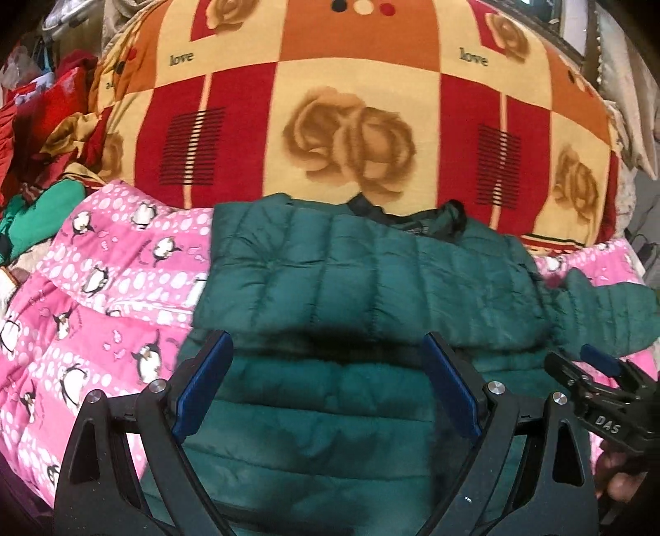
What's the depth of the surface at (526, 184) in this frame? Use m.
about 0.343 m
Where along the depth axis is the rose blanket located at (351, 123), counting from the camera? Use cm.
about 33.1 cm
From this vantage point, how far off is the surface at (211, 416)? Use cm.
about 14.9 cm
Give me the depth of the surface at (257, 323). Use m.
about 0.195 m
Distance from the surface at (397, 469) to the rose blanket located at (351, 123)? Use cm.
about 40.9 cm
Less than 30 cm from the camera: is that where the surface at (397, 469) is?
yes
